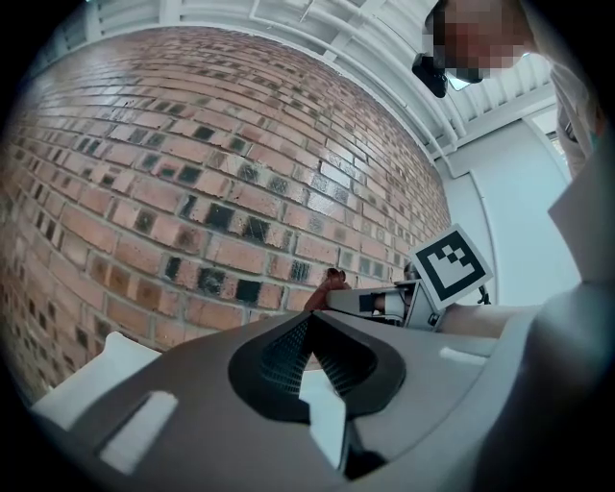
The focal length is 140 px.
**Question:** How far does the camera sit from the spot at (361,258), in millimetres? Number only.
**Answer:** 409

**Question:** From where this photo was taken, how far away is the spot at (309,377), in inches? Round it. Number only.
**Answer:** 11

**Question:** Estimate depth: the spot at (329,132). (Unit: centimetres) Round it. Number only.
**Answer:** 44

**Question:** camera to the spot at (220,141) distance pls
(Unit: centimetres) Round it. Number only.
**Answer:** 27

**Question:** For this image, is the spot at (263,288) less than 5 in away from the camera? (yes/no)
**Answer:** no

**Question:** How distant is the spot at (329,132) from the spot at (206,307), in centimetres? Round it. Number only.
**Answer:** 62

